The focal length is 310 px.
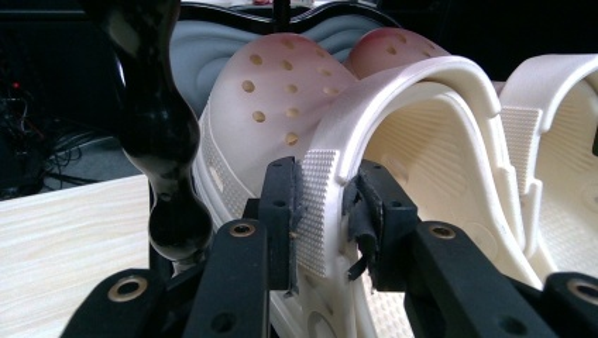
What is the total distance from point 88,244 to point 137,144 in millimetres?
341

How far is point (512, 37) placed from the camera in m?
1.015

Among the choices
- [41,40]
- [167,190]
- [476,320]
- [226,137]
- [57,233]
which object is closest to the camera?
[476,320]

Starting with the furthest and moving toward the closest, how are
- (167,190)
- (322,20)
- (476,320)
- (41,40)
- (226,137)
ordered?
(41,40) > (322,20) > (226,137) > (167,190) > (476,320)

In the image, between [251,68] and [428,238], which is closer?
[428,238]

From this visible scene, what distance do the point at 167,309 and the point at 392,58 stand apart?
200mm

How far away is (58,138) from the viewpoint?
160.1 centimetres

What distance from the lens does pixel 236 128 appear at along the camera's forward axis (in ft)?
0.499

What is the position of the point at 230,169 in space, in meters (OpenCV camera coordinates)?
(-0.032, 0.000, 0.144)

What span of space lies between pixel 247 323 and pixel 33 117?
1.942m

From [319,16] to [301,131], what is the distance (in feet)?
0.660

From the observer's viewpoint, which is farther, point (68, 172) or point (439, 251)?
point (68, 172)

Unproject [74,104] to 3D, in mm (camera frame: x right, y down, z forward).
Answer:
(-1128, -323, 1521)

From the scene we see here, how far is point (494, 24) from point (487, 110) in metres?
1.211

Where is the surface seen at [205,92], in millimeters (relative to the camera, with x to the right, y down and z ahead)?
(-76, -62, 246)

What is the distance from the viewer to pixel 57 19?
2.668 feet

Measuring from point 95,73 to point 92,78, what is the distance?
3.2 centimetres

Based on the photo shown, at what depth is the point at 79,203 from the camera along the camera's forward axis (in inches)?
14.94

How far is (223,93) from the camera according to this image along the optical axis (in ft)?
0.529

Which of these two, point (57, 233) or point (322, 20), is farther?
point (57, 233)

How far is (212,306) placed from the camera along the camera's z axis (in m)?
0.052

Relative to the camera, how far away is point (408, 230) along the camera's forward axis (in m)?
0.074

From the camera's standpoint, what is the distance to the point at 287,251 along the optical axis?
7.9 cm
